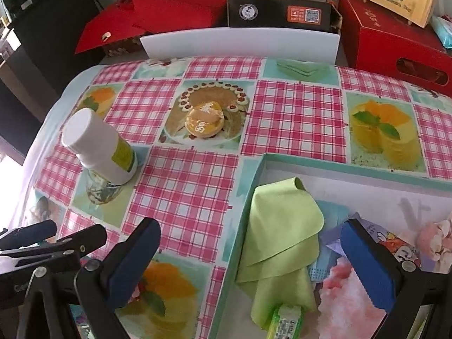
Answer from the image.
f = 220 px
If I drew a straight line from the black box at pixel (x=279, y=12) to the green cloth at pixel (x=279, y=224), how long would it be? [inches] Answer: 12.9
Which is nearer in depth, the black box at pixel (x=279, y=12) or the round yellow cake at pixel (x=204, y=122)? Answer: round yellow cake
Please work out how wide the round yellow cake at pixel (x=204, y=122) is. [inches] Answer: 2.0
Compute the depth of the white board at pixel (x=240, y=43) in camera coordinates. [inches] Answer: 13.9
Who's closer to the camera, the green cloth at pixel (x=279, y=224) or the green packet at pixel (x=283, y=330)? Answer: green packet
